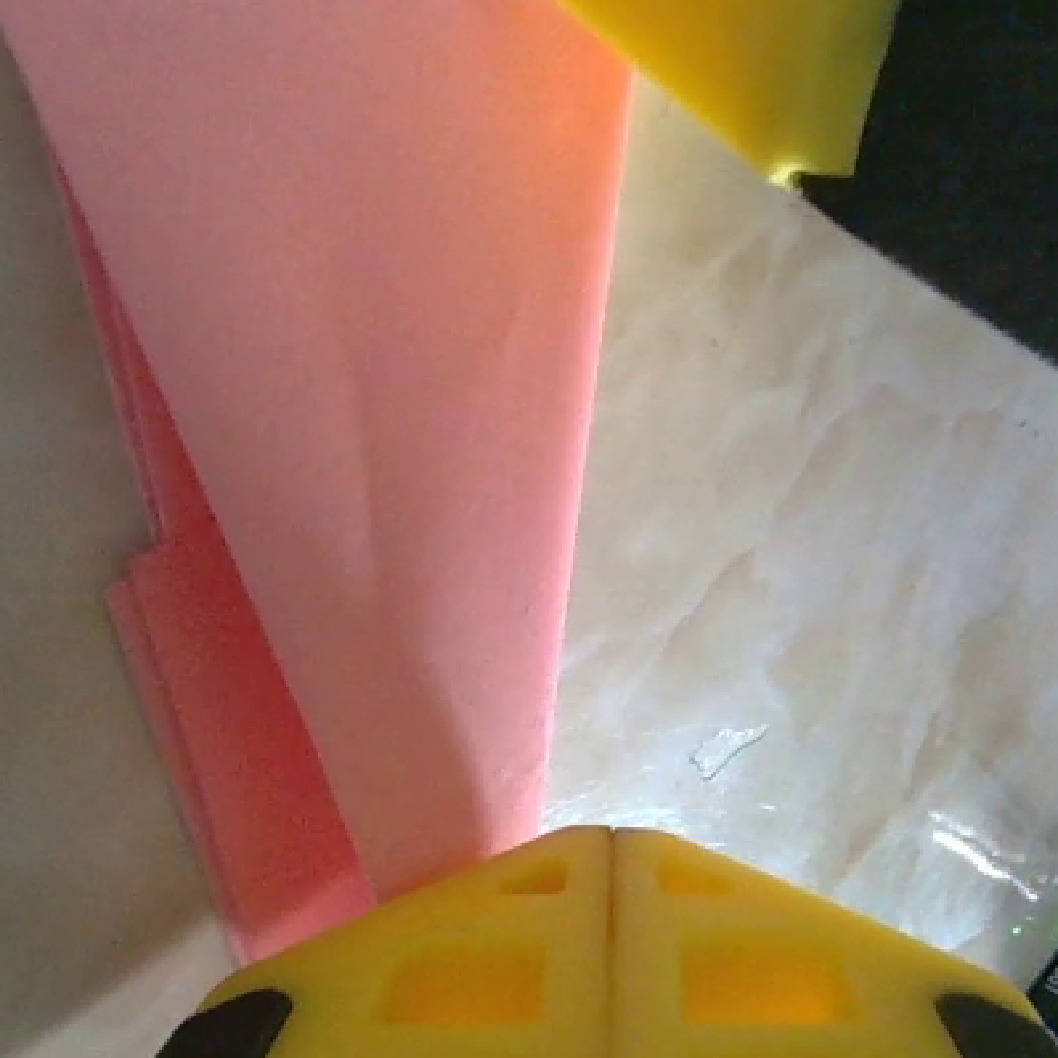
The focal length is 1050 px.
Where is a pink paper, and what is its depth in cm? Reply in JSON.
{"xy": [335, 136], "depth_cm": 6.9}
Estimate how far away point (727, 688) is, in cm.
14.2
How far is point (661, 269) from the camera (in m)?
0.106
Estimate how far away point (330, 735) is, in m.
0.083
